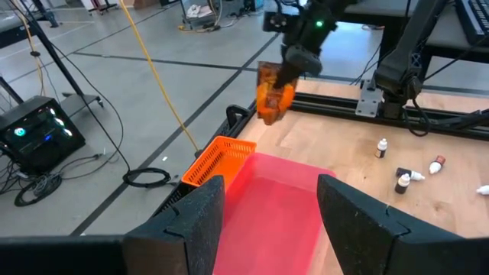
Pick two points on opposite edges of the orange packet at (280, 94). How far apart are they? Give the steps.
True size ≈ 7.0 cm
Edge pixels: (257, 92), (293, 96)
Size in the image = √((293 - 257)² + (96 - 92)²) = 36 px
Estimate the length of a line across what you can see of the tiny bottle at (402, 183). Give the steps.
True size ≈ 4.0 cm
Edge pixels: (398, 193), (407, 174)
Size in the image = √((407 - 398)² + (193 - 174)²) = 21 px
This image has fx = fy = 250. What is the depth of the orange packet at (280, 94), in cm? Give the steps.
Distance = focal length · true size / size in the image = 250 · 7.0 / 36 = 48.6 cm
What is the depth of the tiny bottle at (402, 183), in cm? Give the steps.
Distance = focal length · true size / size in the image = 250 · 4.0 / 21 = 47.6 cm
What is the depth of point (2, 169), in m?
2.089
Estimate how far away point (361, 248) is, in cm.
7.3
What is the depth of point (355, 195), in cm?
8.2
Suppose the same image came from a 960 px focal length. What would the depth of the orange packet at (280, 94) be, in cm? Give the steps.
Distance = focal length · true size / size in the image = 960 · 7.0 / 36 = 186.7 cm
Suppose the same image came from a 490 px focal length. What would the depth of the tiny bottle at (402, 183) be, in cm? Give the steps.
Distance = focal length · true size / size in the image = 490 · 4.0 / 21 = 93.3 cm
